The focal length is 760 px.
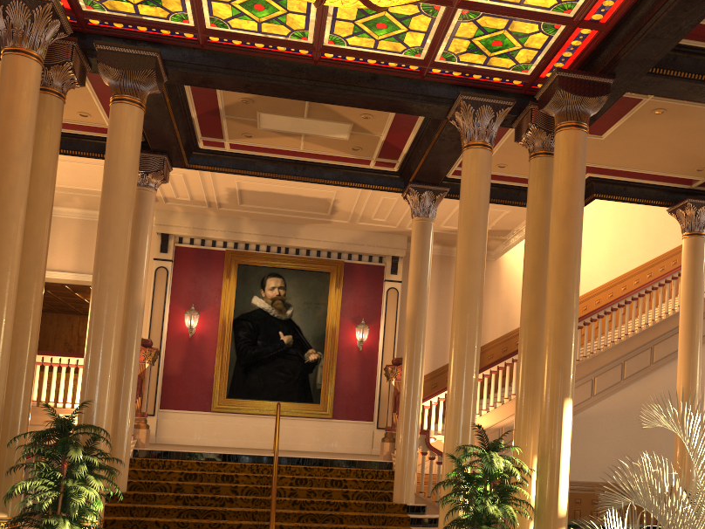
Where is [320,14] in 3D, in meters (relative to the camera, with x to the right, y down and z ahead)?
(-0.33, -2.48, 8.13)

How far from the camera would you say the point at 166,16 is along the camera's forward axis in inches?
337

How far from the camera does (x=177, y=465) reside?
460 inches

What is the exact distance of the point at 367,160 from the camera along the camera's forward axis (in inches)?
480

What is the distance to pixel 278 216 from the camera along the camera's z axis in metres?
16.1

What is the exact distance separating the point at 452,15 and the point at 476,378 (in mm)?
3800

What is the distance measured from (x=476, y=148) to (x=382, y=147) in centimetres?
283

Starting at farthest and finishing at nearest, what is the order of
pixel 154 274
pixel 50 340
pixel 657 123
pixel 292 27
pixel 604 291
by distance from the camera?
pixel 50 340, pixel 604 291, pixel 154 274, pixel 657 123, pixel 292 27

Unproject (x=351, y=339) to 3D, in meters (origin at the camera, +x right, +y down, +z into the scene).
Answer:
(0.00, 1.63, 16.54)

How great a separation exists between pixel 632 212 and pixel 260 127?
34.8ft

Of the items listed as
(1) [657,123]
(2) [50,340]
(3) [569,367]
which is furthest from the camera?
(2) [50,340]

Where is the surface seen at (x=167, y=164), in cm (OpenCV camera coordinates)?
(-277, -146, 1199)

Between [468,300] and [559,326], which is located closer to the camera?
[559,326]

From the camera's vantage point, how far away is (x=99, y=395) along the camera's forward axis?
26.1 feet

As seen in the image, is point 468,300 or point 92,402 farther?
point 468,300

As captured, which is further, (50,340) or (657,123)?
(50,340)

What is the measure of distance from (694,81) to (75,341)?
17716 millimetres

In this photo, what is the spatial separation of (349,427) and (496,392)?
346 cm

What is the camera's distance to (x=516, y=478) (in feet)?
27.2

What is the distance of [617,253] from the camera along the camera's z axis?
17.9 m

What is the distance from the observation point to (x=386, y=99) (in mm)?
9336

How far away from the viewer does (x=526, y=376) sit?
853 centimetres

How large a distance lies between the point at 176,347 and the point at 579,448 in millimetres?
8478
